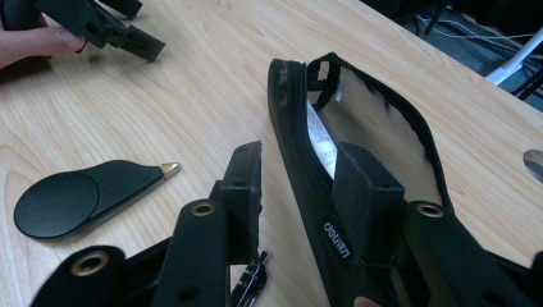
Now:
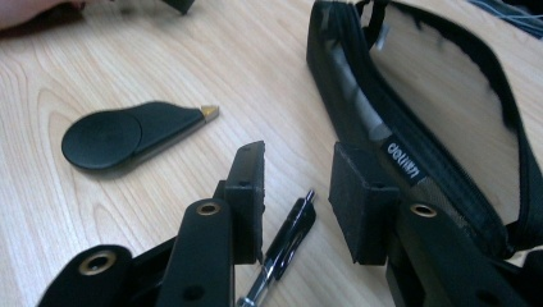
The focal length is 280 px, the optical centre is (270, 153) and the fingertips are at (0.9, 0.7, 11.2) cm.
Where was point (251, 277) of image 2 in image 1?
out of view
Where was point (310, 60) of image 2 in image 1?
[270, 114]
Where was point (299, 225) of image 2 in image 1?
[250, 290]
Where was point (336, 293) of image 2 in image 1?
out of view
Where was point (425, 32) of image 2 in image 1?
[374, 94]
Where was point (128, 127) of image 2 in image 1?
[85, 190]
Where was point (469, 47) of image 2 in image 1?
[409, 116]
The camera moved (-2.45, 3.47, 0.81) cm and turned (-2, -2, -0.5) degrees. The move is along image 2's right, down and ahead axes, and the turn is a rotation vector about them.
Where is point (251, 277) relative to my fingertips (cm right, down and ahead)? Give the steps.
In image 1: out of view, so can't triangulate
Depth by eye: about 15.2 cm
Right of the camera = (x - centre x) * depth / focal length = (251 - 270) * 15.2 / 280 = -1.0 cm
Down from the camera = (y - centre y) * depth / focal length = (277 - 153) * 15.2 / 280 = 6.7 cm
Offset = (right, down, depth) - fingertips = (-1.0, 6.7, 15.2) - (0.9, 0.7, 11.2) = (-1.9, 6.0, 4.0) cm
If I closed now, would that point be between the fingertips? no
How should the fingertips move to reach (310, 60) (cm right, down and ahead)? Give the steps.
In image 1: (270, 114)
Lens distortion: small
Corrected for the turn = (270, 114) rotated by (2, 2, 0.5) degrees = (280, 104)
Parallax in y = 104 - 60 = 44 px
Pixels from centre = 104 - 153 = -49 px
Depth = (focal length * move down - pixels from centre * move ahead) / parallax = (280 * 3.47 - (-49) * 0.81) / 44 = (971.6 - (-39.69)) / 44 = 1011.29 / 44 = 23.0 cm
Right of the camera = (x - centre x) * depth / focal length = (310 - 270) * 23.0 / 280 = 3.3 cm
Down from the camera = (y - centre y) * depth / focal length = (60 - 153) * 23.0 / 280 = -7.6 cm
Offset = (right, down, depth) - fingertips = (3.3, -7.6, 23.0) - (0.9, 0.7, 11.2) = (2.4, -8.3, 11.8) cm
If I closed now, would that point be between the fingertips? no
